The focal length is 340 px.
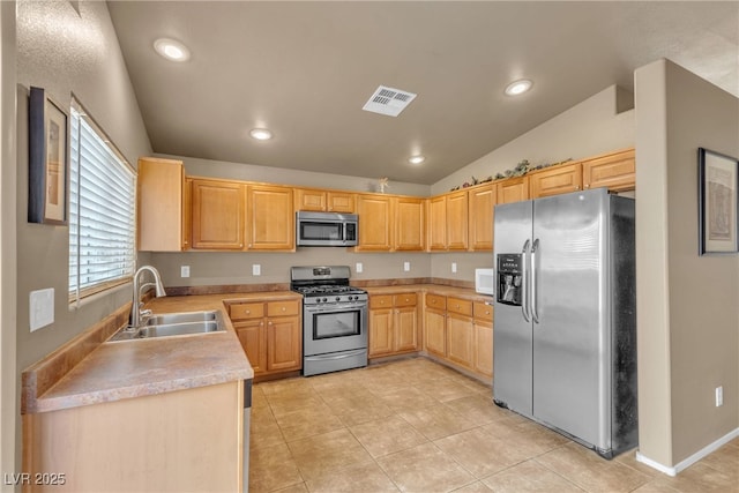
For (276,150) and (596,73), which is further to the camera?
(276,150)

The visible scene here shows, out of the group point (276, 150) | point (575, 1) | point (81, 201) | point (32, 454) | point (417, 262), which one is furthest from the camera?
point (417, 262)

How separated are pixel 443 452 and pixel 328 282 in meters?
2.56

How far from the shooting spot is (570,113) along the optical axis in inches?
133

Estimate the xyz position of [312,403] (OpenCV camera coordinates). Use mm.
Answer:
(-521, 1432, 3135)

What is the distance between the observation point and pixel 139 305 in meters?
2.24

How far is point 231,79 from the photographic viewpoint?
8.50 feet

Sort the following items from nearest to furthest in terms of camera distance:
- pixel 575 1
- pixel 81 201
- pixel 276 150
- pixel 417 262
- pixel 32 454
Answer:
pixel 32 454 → pixel 81 201 → pixel 575 1 → pixel 276 150 → pixel 417 262

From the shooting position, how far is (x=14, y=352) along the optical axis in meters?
0.99

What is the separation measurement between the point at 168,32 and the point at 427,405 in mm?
3413

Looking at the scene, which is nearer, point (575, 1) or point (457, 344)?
point (575, 1)

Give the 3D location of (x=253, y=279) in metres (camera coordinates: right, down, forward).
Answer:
(-1.41, 0.41, 4.16)

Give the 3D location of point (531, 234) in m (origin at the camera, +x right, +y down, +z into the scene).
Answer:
(1.31, -0.09, 2.77)

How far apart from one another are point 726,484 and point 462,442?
4.94 ft

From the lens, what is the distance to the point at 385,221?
4613 millimetres

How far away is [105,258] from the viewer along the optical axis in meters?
1.94

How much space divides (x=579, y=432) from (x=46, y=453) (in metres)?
2.92

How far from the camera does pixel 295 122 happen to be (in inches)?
130

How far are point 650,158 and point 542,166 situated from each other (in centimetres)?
127

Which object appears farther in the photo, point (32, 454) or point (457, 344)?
point (457, 344)

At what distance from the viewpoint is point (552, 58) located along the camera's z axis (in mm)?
2637

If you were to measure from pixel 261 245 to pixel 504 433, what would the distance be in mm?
2966

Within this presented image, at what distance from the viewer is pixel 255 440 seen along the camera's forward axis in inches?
99.0
